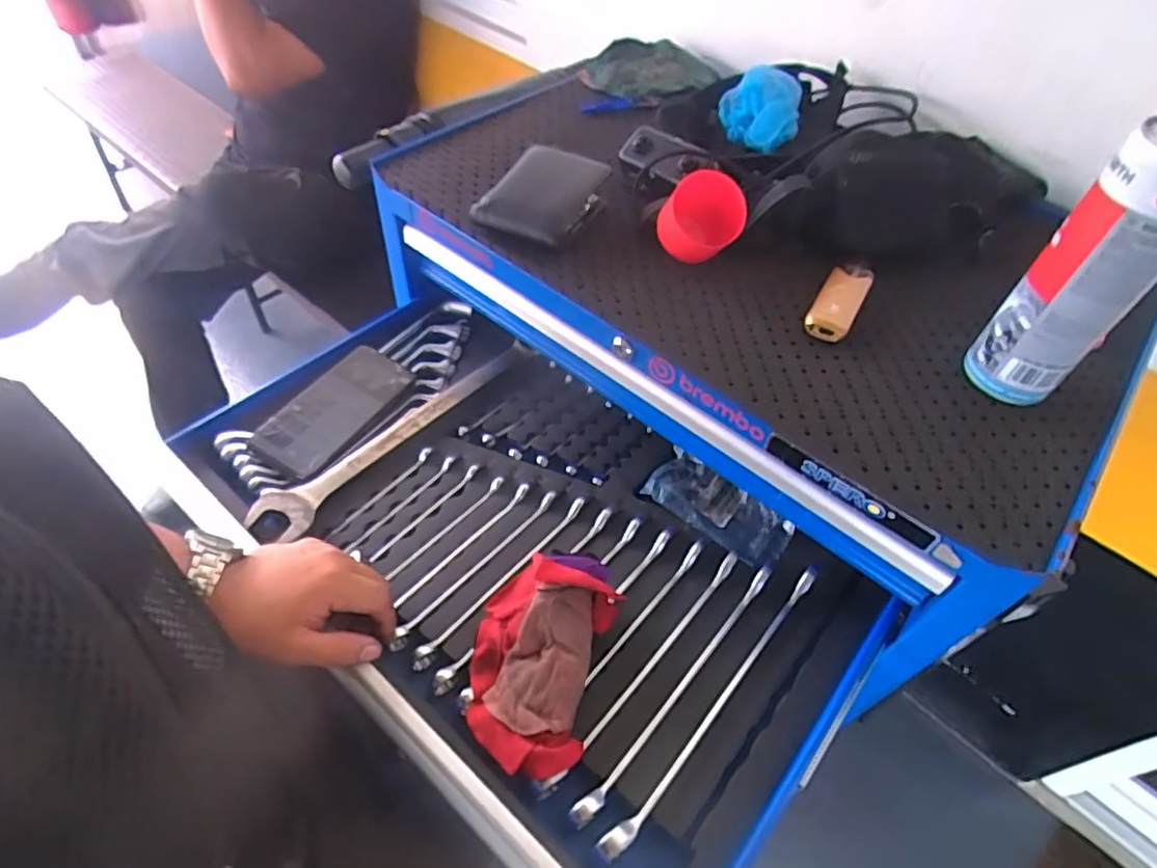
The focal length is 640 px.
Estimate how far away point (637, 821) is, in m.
0.484
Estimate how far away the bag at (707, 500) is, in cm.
60.3
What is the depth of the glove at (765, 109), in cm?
66.9
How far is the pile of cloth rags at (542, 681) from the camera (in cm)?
47.9
